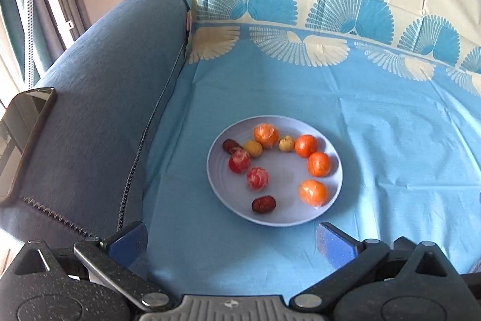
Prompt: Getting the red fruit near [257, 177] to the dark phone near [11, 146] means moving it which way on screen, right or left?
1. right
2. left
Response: 2

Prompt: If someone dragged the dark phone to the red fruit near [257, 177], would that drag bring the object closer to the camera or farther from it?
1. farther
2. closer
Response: 1

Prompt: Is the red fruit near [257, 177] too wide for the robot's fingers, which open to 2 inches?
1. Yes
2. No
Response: 2

